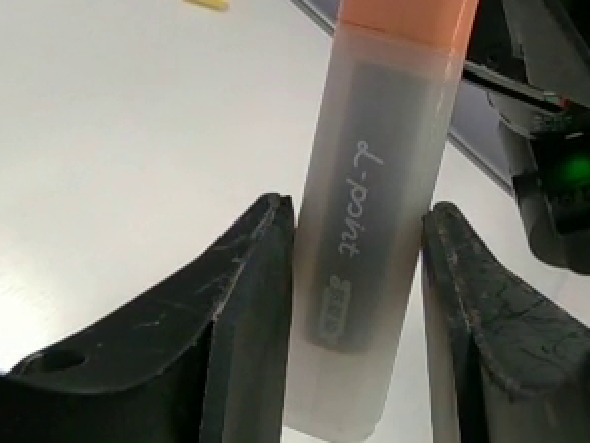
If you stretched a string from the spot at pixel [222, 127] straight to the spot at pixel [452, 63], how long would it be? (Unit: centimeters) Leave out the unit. 53
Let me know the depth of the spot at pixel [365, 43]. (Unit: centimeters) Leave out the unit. 13
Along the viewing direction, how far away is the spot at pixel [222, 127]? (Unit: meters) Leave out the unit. 0.65
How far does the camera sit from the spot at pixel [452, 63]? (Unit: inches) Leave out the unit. 5
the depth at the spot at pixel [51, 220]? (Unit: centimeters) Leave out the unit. 53
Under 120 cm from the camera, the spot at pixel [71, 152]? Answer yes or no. Yes.
